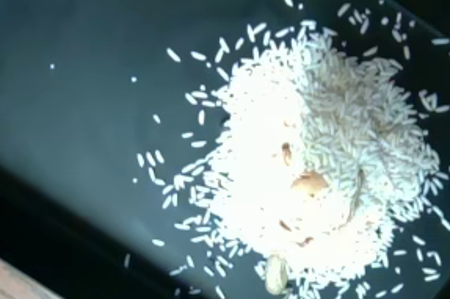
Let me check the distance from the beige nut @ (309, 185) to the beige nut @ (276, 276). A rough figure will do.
Looks like 0.05 meters.
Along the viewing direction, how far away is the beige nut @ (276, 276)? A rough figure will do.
The depth is 0.24 meters.
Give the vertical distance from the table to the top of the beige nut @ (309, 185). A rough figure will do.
It reaches 0.02 meters.
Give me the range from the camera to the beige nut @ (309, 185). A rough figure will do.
About 0.22 meters from the camera.
